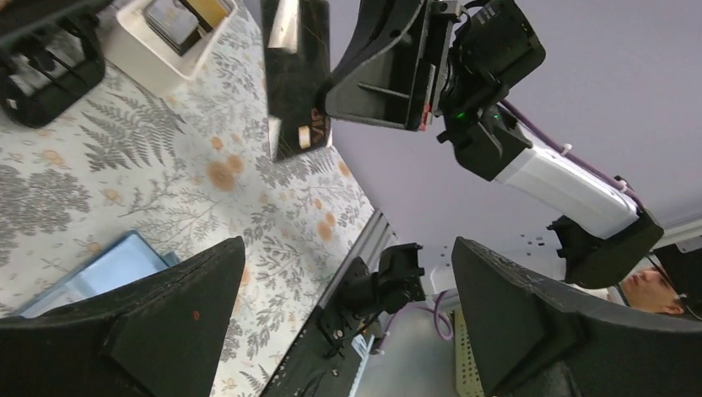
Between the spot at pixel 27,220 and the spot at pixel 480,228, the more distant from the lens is the spot at pixel 480,228.
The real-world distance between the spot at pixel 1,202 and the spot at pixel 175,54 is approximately 31.5 cm.
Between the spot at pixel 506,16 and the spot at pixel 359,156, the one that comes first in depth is the spot at pixel 506,16.
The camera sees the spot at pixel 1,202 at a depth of 29.4 cm.
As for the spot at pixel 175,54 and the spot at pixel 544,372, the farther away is the spot at pixel 175,54.
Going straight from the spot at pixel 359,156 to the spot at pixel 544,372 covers 78.4 cm.
